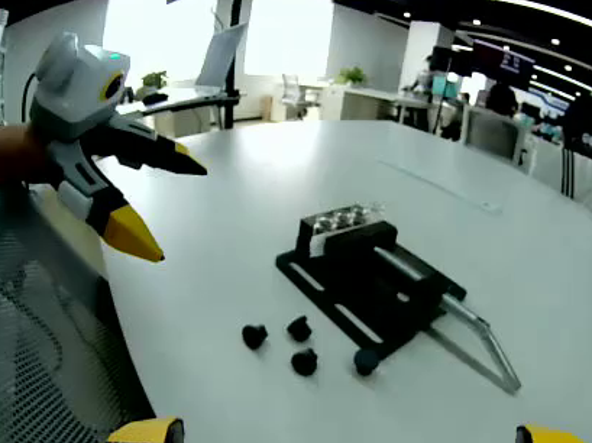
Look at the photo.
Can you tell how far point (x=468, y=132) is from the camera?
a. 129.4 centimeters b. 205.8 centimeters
b
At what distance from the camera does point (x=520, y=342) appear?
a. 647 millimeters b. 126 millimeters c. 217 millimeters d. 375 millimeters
c
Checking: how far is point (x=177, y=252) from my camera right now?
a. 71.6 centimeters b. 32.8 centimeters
b
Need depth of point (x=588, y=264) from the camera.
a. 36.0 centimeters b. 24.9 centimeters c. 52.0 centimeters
a
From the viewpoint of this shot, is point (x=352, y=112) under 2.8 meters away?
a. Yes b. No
b
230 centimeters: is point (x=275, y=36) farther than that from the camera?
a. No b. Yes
b
